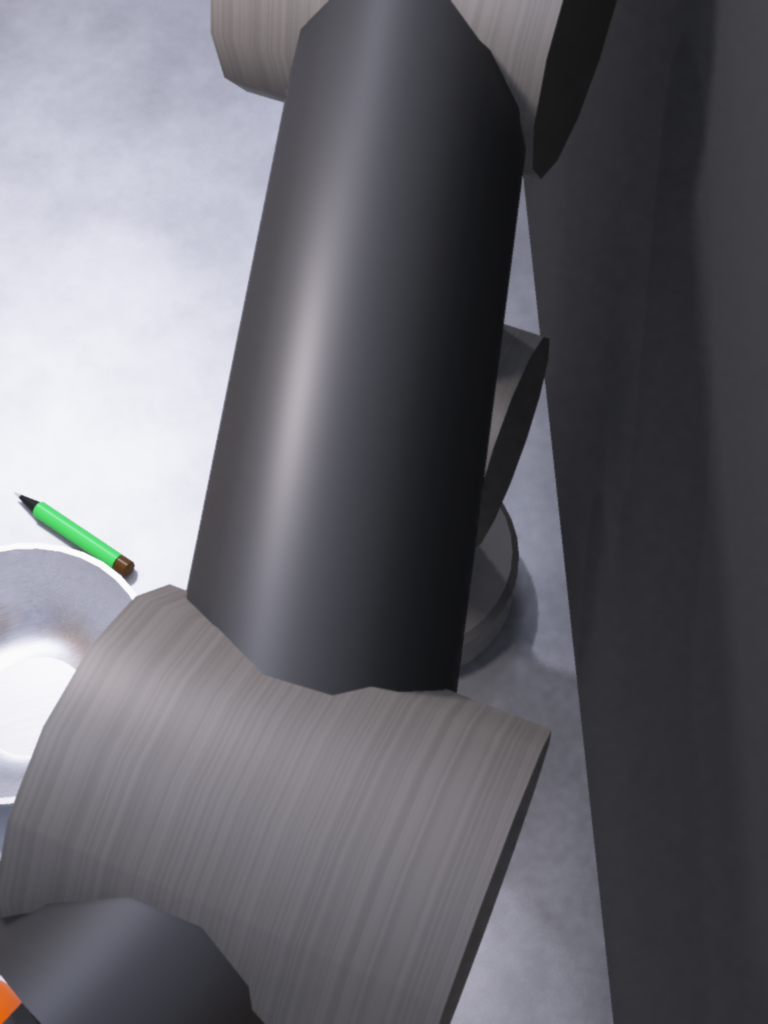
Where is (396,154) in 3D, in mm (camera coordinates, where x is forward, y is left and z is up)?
(389, -4, 101)

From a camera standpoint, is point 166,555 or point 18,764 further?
point 166,555

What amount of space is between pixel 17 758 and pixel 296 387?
1.390 ft

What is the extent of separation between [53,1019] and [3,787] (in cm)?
41.0

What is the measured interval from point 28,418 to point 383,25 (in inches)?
19.30

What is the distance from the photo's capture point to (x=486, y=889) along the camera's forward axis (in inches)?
12.01

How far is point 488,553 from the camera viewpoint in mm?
748

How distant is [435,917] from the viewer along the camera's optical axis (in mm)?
304

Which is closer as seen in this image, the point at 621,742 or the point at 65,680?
the point at 621,742

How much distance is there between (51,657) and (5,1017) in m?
0.206

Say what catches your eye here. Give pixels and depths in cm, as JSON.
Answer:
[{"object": "pen", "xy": [79, 535], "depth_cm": 78.2}]

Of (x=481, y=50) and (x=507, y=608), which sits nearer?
(x=481, y=50)

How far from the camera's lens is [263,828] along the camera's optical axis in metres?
0.313

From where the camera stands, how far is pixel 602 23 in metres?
0.476

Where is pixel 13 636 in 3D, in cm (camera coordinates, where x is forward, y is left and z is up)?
(75.2, 20.3, -6.8)

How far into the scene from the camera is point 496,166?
1.332ft

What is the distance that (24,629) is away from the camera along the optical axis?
0.752 meters

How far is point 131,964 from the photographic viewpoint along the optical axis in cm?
31.3
